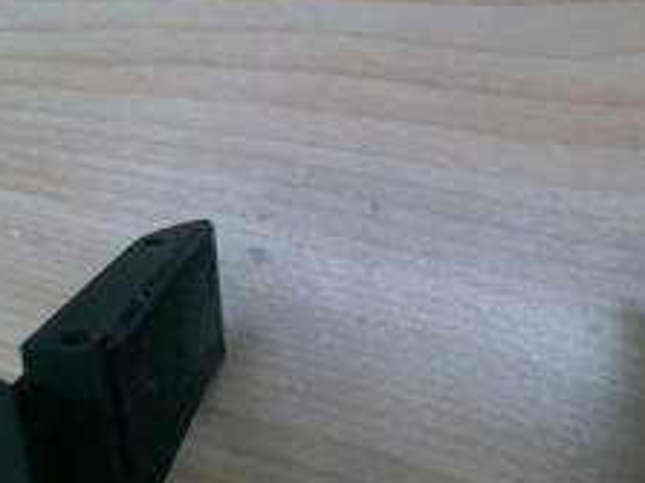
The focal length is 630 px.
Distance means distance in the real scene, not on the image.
From the spot at pixel x=510, y=397, how far is the spot at pixel x=562, y=13? Round it.
9 centimetres

How far are the spot at pixel x=79, y=443 and the spot at pixel x=319, y=267 from each other? Round it.
5 centimetres

If I'm looking through this camera, how far away is the spot at pixel x=562, y=13? Round it.
13 centimetres

Which is farther out, the spot at pixel x=79, y=443 or the spot at pixel x=516, y=308?
the spot at pixel x=516, y=308

Could you estimate how far the spot at pixel x=319, y=267 is from the camera? Round it.
11 centimetres

How far from the camera would you say the spot at pixel x=374, y=281 is? Round it.
11 centimetres

Give me the range from the camera to the spot at pixel x=403, y=264. Round it.
11 centimetres

How far back from the lens is the spot at pixel x=510, y=397? Round it.
10 centimetres

